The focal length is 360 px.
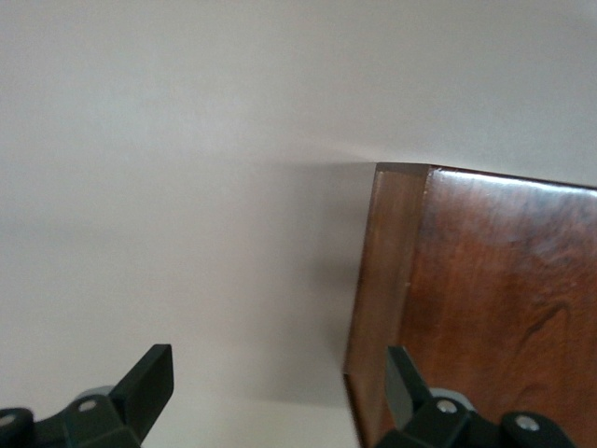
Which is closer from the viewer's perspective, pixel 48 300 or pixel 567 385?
pixel 567 385

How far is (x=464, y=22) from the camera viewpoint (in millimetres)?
504

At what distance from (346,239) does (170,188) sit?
0.901 ft

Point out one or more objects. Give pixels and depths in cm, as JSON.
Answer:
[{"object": "box", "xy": [485, 298], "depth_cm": 34.8}]

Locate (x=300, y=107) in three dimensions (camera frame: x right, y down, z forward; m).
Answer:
(-0.001, -0.173, 0.519)

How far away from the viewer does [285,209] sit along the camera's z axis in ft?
1.782

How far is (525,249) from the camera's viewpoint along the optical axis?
0.340 m

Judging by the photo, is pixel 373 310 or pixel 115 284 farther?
pixel 115 284

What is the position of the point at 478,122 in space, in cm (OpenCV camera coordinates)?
(26.1, -15.5, 52.7)

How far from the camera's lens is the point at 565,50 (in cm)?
51.3

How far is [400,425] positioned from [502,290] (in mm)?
272

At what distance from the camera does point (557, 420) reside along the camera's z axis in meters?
0.374

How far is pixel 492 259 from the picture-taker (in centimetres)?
34.1

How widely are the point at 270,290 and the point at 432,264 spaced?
290mm

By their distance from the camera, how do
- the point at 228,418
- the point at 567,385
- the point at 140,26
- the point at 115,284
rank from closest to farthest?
the point at 567,385
the point at 140,26
the point at 115,284
the point at 228,418

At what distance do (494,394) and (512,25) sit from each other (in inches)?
19.17

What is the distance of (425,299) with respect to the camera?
34.7cm

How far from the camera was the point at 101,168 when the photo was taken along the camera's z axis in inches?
20.75
